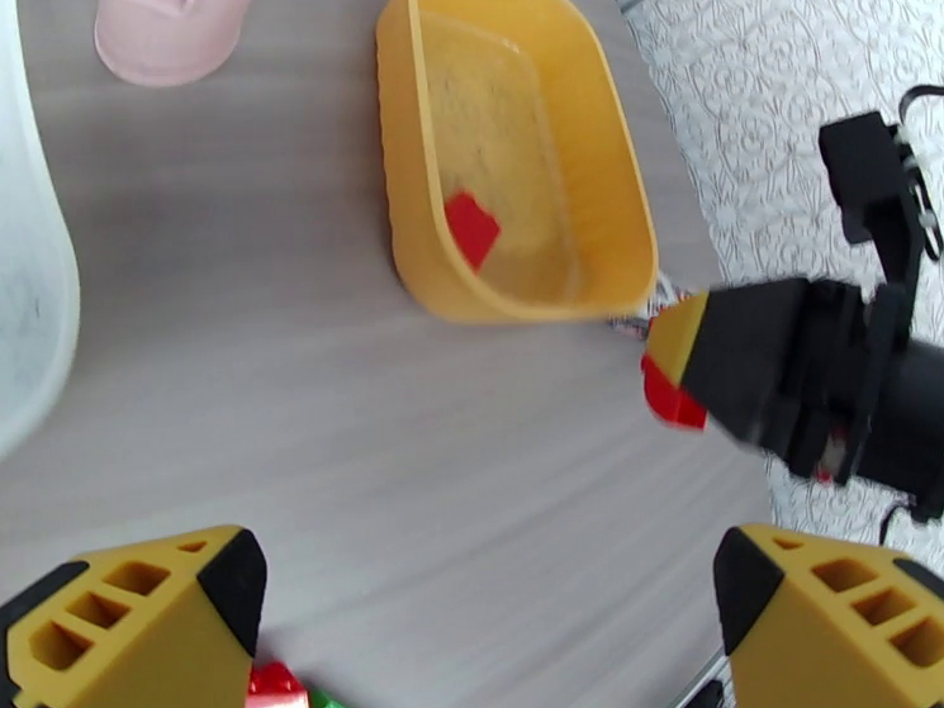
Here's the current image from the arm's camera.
In which direction and by how much should the end effector translate sideways to align with the white plastic tub at (36, 295)?
Answer: left by 0.183 meters
Which way in the onboard image, up or down, gets the tool pointing at the white plastic tub at (36, 295)?
Answer: up
how far till the fingertips are even with the white plastic tub at (36, 295)
Answer: 0.091 meters
